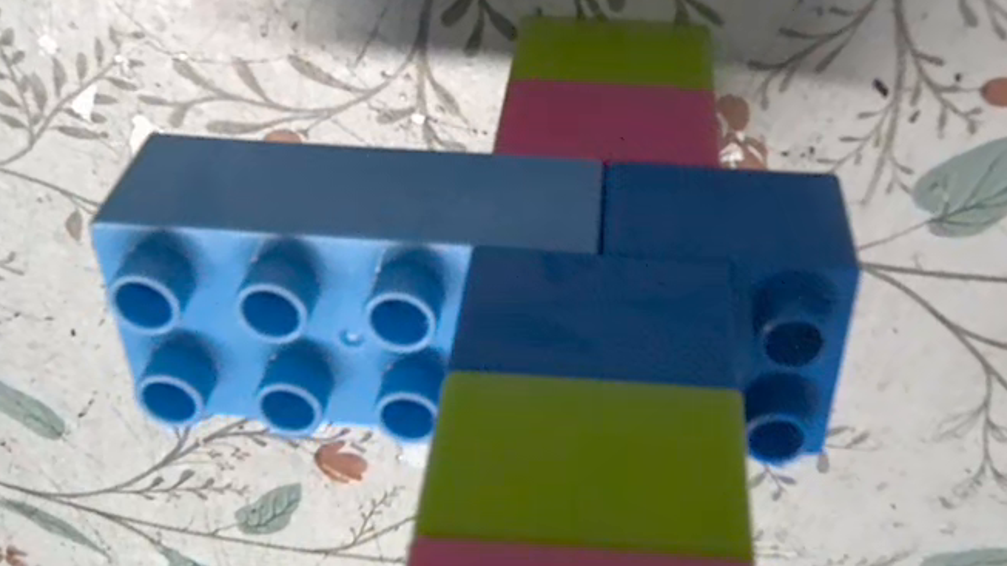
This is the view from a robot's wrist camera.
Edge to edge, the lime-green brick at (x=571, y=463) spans 17 millimeters.
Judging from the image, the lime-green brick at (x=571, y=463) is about 31 millimeters long.
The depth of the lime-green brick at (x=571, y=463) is 102 millimeters.
